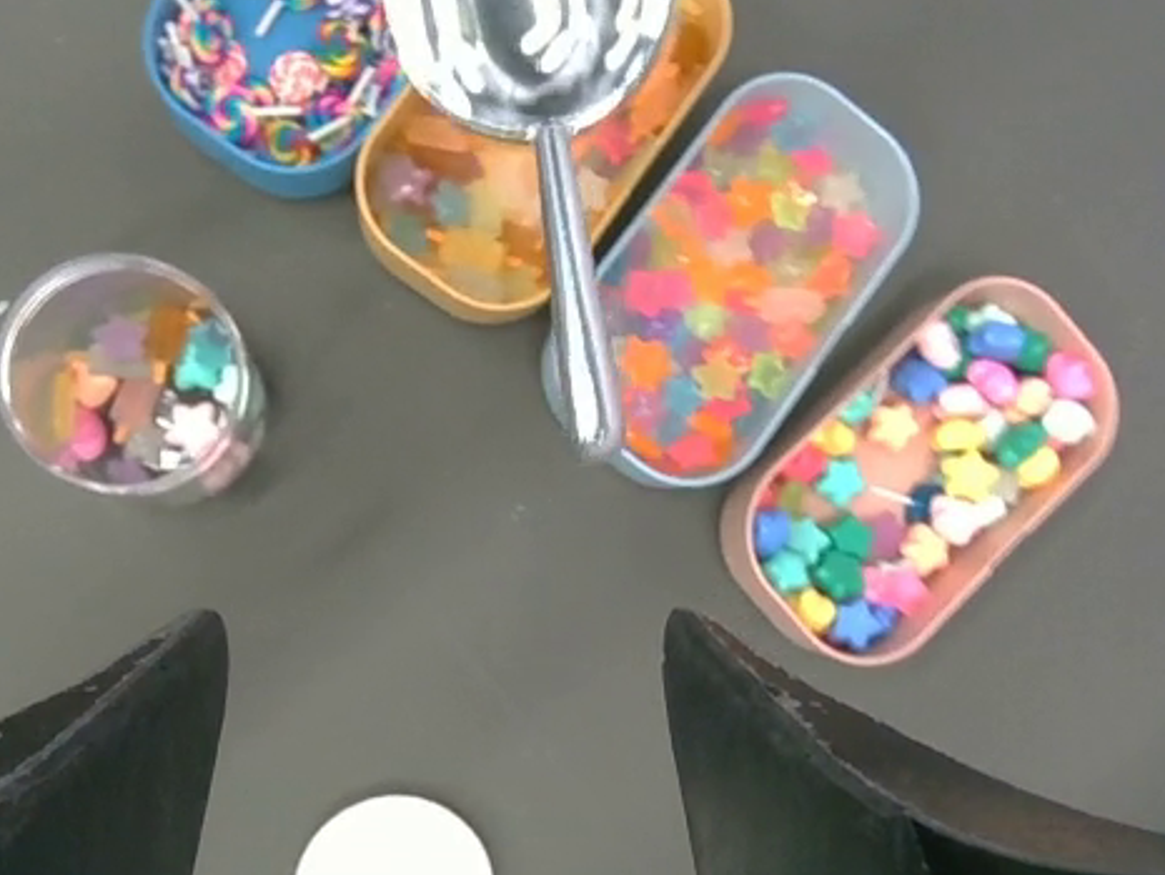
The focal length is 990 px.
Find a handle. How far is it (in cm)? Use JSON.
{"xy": [590, 397], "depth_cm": 17.8}
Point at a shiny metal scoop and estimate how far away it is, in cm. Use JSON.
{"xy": [529, 1], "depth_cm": 18.5}
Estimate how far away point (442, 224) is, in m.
0.434
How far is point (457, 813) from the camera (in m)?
0.442
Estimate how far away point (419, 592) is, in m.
0.444
